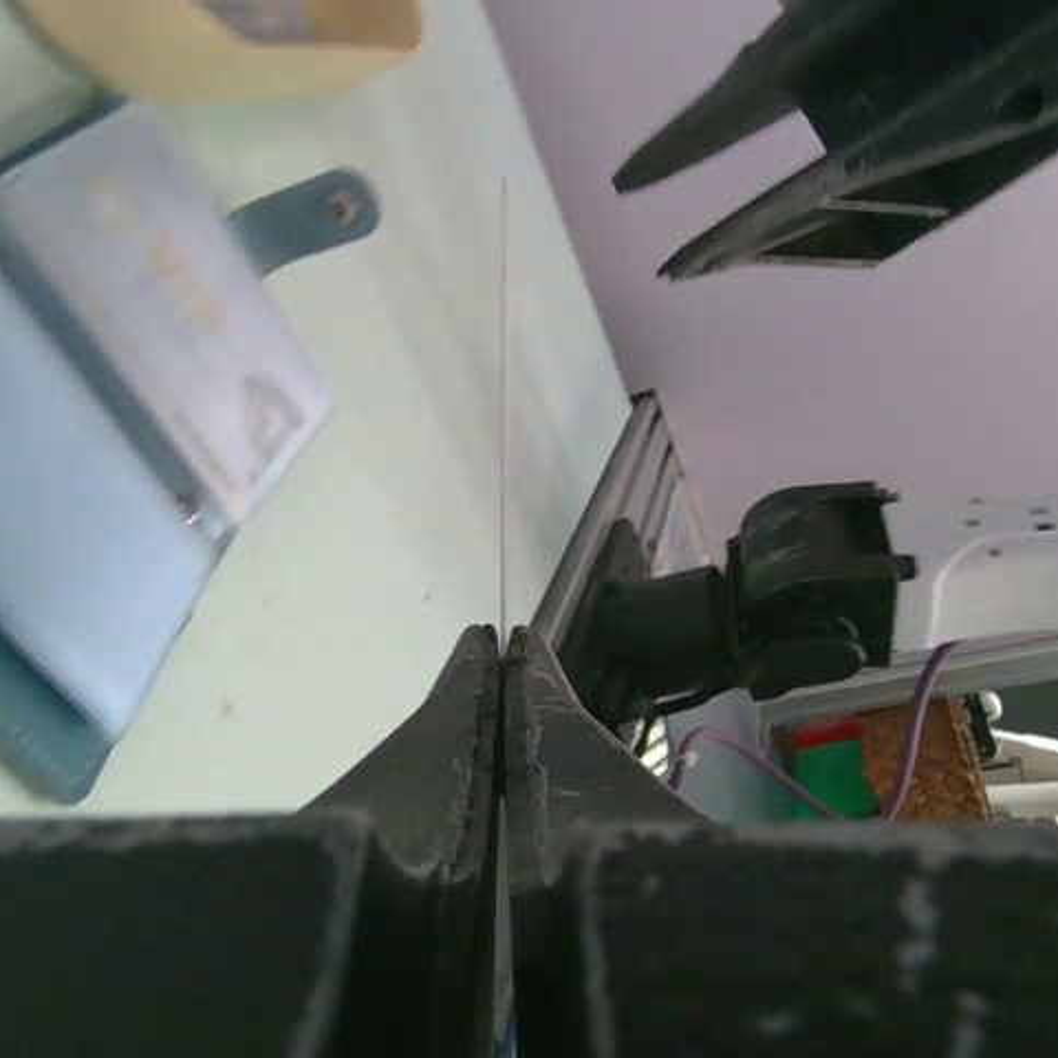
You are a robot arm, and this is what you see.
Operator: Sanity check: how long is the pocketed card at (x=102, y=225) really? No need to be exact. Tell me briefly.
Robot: About 4 in.
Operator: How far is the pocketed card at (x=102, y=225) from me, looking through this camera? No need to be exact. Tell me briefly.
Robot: The camera is 9 in from the pocketed card at (x=102, y=225).
